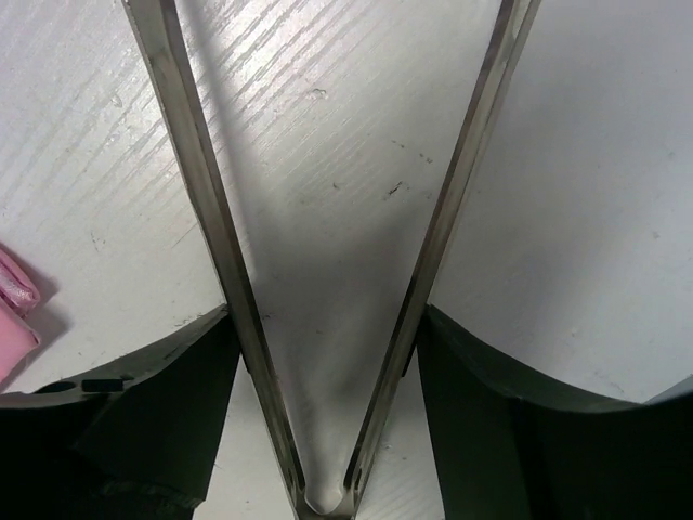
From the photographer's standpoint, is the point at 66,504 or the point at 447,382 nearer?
the point at 66,504

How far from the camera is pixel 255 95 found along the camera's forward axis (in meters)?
0.121

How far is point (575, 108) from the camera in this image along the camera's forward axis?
0.397ft

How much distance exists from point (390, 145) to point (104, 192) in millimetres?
90

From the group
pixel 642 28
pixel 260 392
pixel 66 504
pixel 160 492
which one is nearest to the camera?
pixel 66 504

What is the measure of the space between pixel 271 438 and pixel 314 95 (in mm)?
129

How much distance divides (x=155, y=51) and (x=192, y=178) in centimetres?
3.6

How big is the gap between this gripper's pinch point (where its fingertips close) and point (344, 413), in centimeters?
4.4

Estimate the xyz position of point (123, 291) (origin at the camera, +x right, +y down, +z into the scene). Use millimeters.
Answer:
(-77, 9, 146)

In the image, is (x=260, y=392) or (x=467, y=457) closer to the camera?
(x=467, y=457)

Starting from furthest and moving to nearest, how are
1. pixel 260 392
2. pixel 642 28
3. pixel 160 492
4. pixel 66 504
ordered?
pixel 260 392 > pixel 642 28 > pixel 160 492 > pixel 66 504

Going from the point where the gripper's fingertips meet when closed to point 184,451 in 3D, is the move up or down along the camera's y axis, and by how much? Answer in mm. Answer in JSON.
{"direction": "down", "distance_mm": 26}

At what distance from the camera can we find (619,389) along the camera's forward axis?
15.9 cm

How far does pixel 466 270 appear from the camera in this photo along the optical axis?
0.141m

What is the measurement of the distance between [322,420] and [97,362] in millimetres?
88

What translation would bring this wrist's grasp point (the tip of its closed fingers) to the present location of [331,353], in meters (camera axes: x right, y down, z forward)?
(0.001, 0.015, 0.005)

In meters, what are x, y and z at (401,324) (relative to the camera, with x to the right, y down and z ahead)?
(0.019, 0.020, 0.149)

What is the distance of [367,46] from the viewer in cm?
11.6

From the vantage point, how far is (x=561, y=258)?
0.139 metres

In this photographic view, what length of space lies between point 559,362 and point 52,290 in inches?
7.19

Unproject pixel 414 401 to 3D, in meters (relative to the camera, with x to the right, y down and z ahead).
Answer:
(0.026, 0.052, 0.162)

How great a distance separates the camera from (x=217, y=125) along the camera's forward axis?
0.407ft

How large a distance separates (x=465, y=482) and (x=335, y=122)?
99mm

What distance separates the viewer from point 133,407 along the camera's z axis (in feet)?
0.245

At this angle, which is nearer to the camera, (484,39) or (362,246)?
(484,39)

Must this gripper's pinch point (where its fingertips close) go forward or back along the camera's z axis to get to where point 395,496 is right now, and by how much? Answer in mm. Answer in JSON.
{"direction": "forward", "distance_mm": 33}

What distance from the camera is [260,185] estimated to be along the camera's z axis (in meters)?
0.131
